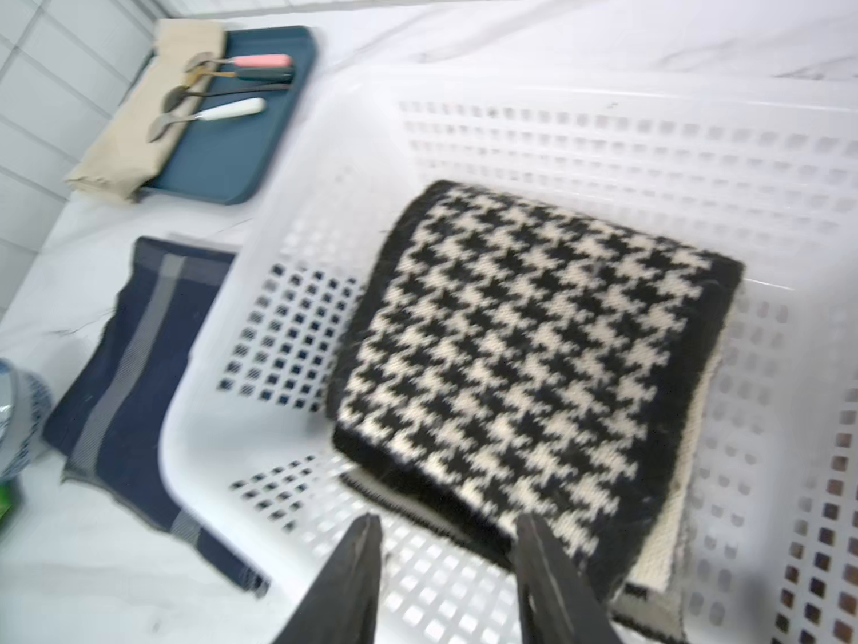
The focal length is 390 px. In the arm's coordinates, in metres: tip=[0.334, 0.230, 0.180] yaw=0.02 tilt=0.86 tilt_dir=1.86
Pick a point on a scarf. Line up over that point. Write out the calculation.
Scarf: at (519, 354)
Spot straight below the gripper: (517, 502)
Gap right in the picture ≈ 0.003 m
Gap up in the picture ≈ 0.071 m
Picture right, in the arm's axes = (cos(yaw), sin(yaw)) = (cos(0.02), sin(0.02)) = (1.000, 0.020)
Picture up, in the arm's axes = (-sin(yaw), cos(yaw)) = (-0.020, 1.000)
Move = gap right × picture right + gap up × picture up = 0.003 × (1.000, 0.020) + 0.071 × (-0.020, 1.000) = (0.002, 0.071) m
New position = tip + move = (0.334, 0.230) + (0.002, 0.071) = (0.336, 0.301) m
Distance to move = √(0.002² + 0.071²) = 0.071 m
Lined up already (within 0.02 m)? 0.071 ≥ 0.02, so no
